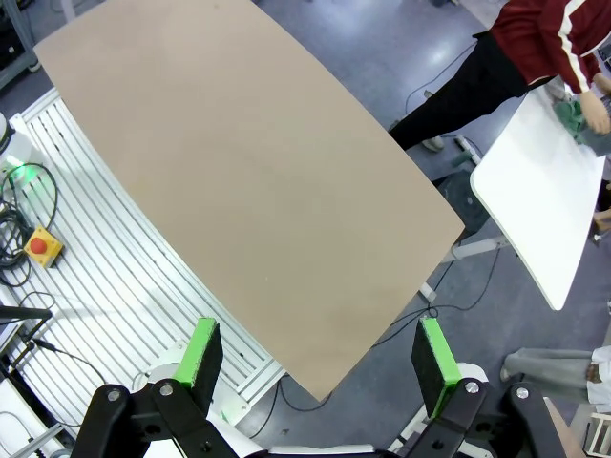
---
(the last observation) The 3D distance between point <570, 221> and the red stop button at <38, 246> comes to 67 in.
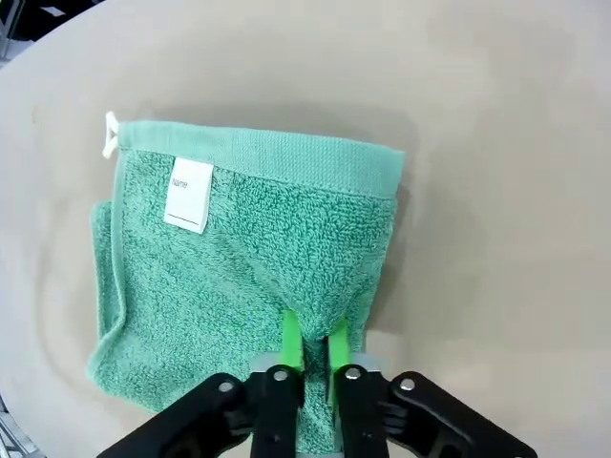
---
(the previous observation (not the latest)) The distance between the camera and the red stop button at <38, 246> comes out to 24 in.
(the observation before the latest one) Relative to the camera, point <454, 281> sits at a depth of 75 in.
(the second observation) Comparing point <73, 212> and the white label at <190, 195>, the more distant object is point <73, 212>.
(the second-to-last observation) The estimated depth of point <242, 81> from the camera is 31 in.
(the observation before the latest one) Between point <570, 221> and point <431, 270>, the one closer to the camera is point <431, 270>.
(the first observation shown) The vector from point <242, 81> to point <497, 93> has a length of 37 in.
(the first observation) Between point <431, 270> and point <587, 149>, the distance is 49 in.
